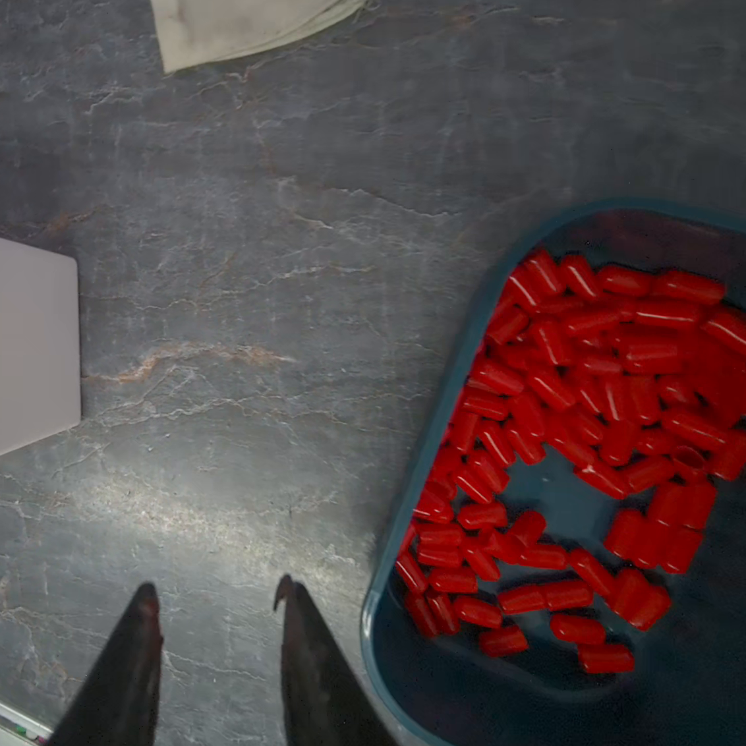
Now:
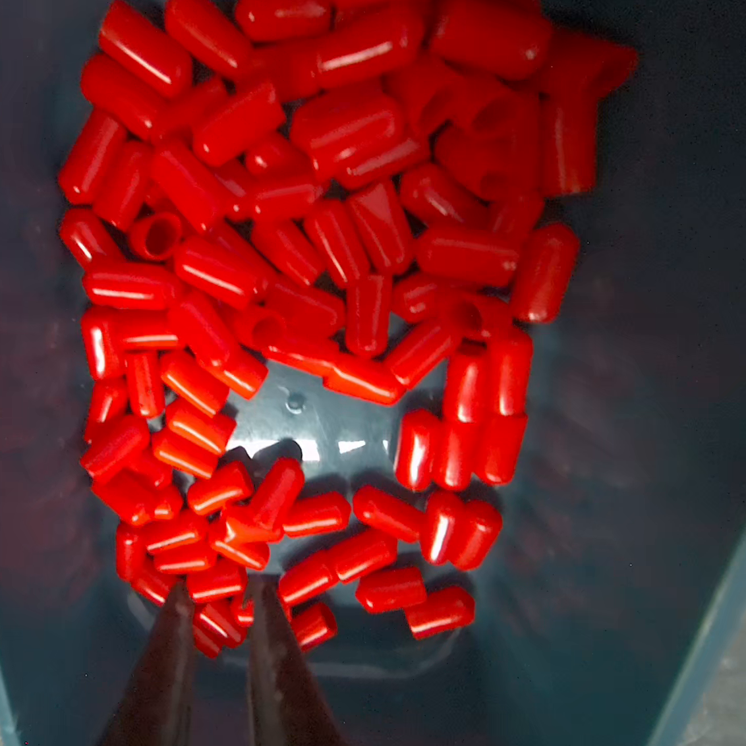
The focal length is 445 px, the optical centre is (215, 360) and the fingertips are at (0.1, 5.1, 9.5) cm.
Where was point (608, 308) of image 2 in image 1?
out of view
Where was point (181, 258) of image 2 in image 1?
[534, 373]
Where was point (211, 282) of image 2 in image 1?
[549, 390]
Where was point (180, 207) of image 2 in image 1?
[546, 349]
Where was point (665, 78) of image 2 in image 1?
out of view
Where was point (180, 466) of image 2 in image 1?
[469, 490]
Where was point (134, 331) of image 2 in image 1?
[475, 401]
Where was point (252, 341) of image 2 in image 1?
[556, 430]
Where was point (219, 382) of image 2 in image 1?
[515, 447]
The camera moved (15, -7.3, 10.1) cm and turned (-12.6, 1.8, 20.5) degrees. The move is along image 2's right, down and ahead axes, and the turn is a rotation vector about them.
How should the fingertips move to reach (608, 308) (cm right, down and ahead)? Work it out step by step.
Match in image 1: out of view, so can't triangulate
Estimated depth ≈ 11.0 cm
Right of the camera = (x − centre x) × depth ÷ focal length = (608 − 215) × 11.0 ÷ 445 = 9.7 cm
Down from the camera = (y − centre y) × depth ÷ focal length = (308 − 360) × 11.0 ÷ 445 = -1.3 cm
Offset = (right, down, depth) − fingertips = (9.7, -1.3, 11.0) − (0.1, 5.1, 9.5) = (9.6, -6.4, 1.5) cm
If I closed now, would that point be between the fingertips? no
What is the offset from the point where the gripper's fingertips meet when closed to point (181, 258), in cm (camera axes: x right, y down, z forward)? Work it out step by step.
Match in image 1: (534, 373)
Lens distortion: small
Without the rotation = (534, 373) rotated by (12.6, -1.8, -20.5) degrees = (494, 163)
Disparity in x = 494 − 181 = 313 px
Pixels from centre = 494 − 215 = 279 px
Depth = (focal length × move right − pixels from centre × move ahead) ÷ disparity = (445 × 15 − 279 × 10.1) ÷ 313 = (6675 − 2817.9) ÷ 313 = 3857.1 ÷ 313 = 12.3 cm
Right of the camera ≈ -0.9 cm
Down from the camera ≈ -2.6 cm
Offset = (right, down, depth) − fingertips = (-0.9, -2.6, 12.3) − (0.1, 5.1, 9.5) = (-1.0, -7.7, 2.8) cm
If I closed now, would that point be between the fingertips? no
